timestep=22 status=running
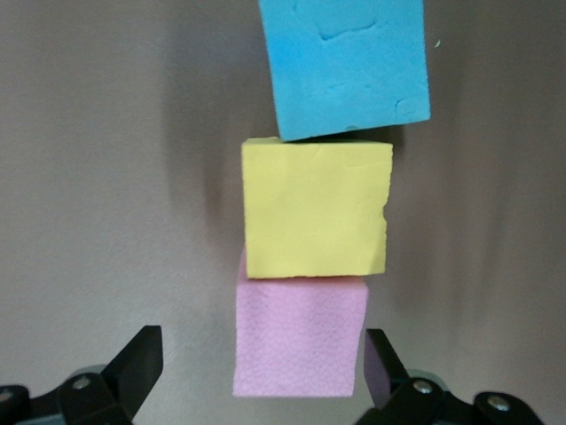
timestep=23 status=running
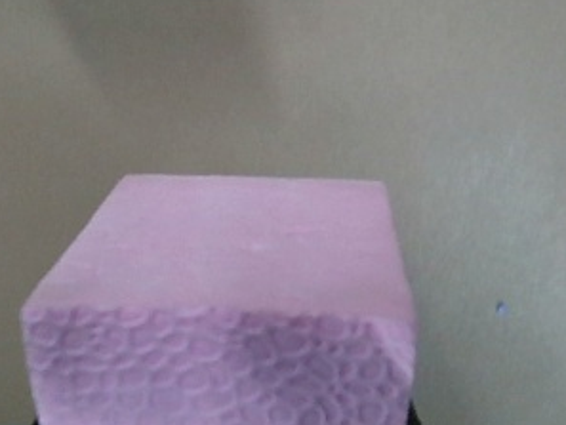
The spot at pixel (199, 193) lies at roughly 15.0 centimeters from the camera.
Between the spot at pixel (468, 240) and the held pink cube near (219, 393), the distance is 20.9 centimeters.
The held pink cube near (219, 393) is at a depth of 11.2 centimeters.
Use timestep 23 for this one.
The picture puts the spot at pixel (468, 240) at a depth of 30.3 centimeters.
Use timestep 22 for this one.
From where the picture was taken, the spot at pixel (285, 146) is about 14.1 centimeters away.
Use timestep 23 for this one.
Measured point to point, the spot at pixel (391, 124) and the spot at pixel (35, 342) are 19.8 centimeters apart.
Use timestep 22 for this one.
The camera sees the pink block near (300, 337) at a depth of 16.0 centimeters.
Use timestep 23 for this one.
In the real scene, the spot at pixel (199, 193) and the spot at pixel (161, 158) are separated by 14.8 centimeters, point to point.
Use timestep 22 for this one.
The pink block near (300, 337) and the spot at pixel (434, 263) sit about 11.5 centimeters from each other.
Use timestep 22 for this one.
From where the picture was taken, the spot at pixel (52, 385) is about 21.9 centimeters away.
